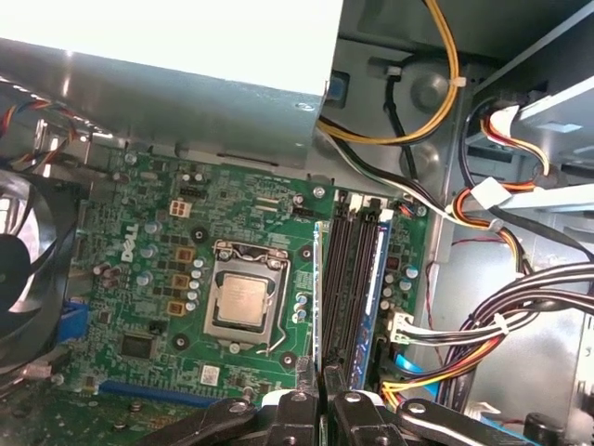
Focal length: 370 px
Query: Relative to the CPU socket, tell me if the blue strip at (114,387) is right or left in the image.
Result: Left.
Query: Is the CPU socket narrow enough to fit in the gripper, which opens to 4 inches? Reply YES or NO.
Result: YES.
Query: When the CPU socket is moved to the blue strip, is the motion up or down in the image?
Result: Down.
